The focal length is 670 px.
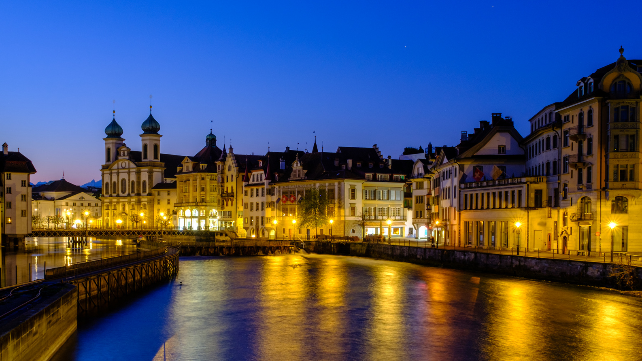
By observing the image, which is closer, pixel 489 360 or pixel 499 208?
pixel 489 360

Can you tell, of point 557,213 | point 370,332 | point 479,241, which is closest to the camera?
point 370,332

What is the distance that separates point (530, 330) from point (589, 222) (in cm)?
2417

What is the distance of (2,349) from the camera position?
57.7 feet

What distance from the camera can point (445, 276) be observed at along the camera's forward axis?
54655mm

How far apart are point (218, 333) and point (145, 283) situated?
2306 cm

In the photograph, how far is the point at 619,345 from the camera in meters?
27.5

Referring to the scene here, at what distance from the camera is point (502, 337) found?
97.0 ft

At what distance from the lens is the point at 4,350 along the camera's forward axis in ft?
58.4

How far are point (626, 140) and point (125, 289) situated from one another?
38397 mm

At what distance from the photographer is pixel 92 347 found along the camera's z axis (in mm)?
27827

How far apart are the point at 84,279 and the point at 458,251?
3491cm

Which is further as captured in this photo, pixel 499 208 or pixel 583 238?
pixel 499 208

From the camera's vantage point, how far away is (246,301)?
1653 inches

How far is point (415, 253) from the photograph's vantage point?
228 feet

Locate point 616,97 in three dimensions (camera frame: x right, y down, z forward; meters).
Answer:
(22.37, -6.27, 50.52)

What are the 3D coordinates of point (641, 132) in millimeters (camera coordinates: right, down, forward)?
(24156, -3645, 50253)

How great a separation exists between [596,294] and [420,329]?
15692mm

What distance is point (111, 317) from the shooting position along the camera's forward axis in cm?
3603

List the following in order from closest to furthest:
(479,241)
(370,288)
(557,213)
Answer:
(370,288) → (557,213) → (479,241)

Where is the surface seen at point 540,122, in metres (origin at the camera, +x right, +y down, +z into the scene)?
(21.72, -5.71, 66.19)

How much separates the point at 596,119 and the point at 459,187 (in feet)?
67.8

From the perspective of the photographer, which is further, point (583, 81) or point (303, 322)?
point (583, 81)
